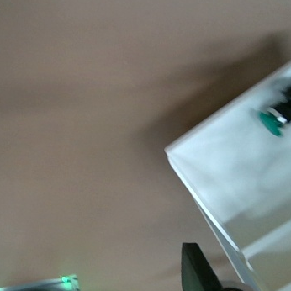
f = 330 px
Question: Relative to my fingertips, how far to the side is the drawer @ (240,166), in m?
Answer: Right: 0.208 metres.

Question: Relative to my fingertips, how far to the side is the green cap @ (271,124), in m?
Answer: Right: 0.222 metres.

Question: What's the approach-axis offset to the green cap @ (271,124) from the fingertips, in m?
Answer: 0.263 metres.

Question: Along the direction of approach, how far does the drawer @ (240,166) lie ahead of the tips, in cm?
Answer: 32.2 centimetres.

